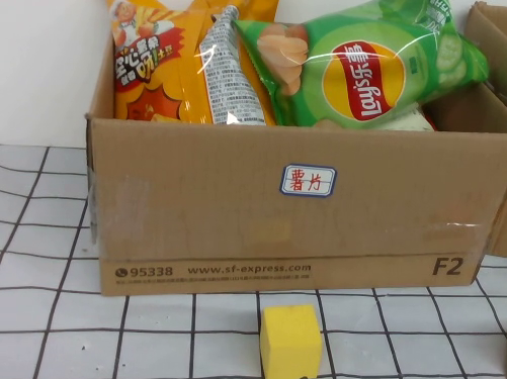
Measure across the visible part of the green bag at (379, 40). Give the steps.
Actual size ≈ 15.0 cm
Endpoints: (268, 89), (449, 11)
Size in pixels = √((449 − 268)² + (89 − 11)²) = 197 px
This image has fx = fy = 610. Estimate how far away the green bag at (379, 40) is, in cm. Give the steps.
Depth = focal length × actual size / size in pixels = 610 × 15.0 / 197 = 46.4 cm
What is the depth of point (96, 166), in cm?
38.2
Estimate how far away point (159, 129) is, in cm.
37.7
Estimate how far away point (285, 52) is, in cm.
44.3
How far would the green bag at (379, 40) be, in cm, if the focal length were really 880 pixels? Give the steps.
Depth = focal length × actual size / size in pixels = 880 × 15.0 / 197 = 67.0 cm
